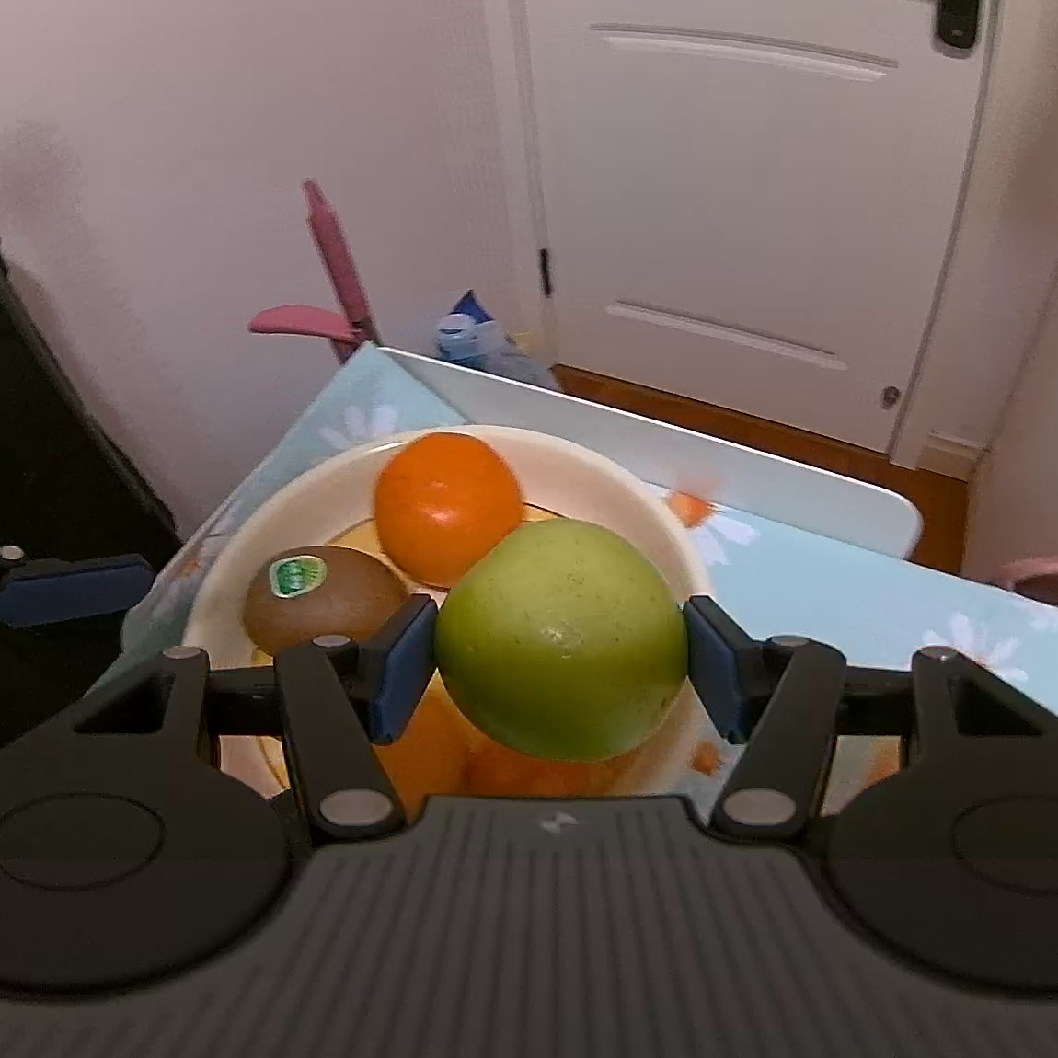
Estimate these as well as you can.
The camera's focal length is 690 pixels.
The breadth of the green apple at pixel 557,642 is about 5 cm.
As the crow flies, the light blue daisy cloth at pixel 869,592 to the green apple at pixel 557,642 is 20 cm.
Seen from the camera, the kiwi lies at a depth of 24 cm.
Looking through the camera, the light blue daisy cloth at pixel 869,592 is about 26 cm away.
